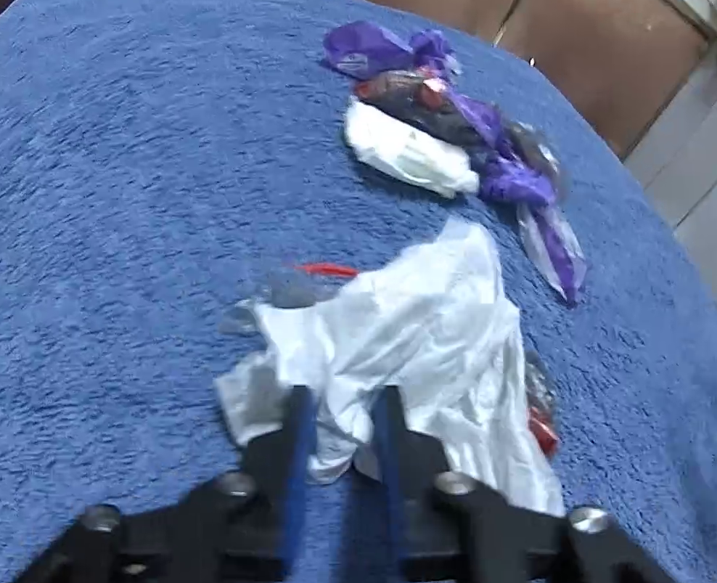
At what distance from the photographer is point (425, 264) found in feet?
0.463

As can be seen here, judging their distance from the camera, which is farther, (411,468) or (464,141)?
(464,141)

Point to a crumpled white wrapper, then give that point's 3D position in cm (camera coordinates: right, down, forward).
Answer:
[425,345], at (1.9, 1.5, 12.7)

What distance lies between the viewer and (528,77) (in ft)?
1.517

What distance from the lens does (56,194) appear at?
0.141 meters

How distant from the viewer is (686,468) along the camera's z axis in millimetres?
181

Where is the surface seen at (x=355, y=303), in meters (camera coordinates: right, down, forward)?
(-0.001, 0.004, 0.128)

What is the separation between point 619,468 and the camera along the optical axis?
164 mm

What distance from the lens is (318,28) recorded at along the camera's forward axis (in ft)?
1.051

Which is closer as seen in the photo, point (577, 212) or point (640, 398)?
point (640, 398)

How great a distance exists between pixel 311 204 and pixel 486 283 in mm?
85

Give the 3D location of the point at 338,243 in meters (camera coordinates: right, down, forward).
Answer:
(-0.008, -0.020, 0.182)

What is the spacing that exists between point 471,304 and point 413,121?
0.164 metres

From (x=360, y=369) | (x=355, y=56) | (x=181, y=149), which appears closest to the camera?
(x=360, y=369)

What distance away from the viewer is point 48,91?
0.561 ft

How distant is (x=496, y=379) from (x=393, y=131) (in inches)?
5.71

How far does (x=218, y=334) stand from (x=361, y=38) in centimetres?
22.0

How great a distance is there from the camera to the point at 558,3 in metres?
0.792

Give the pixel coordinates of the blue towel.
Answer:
(26, 265)
